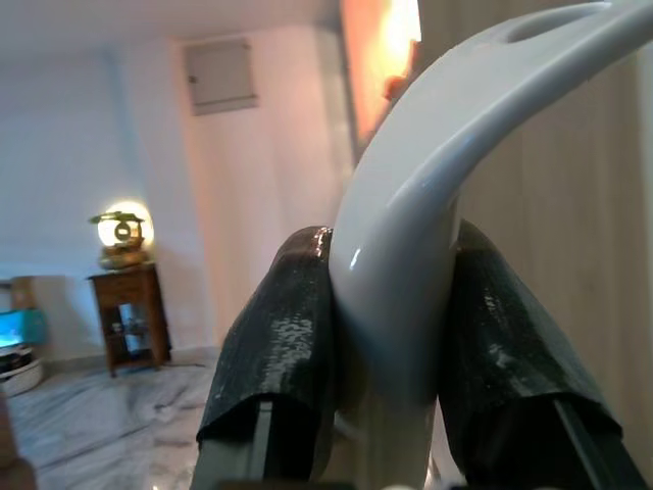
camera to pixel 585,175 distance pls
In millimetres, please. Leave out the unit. 863
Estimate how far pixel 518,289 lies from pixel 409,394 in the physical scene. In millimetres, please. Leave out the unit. 25
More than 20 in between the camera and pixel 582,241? Yep.
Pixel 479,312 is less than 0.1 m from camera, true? Yep.
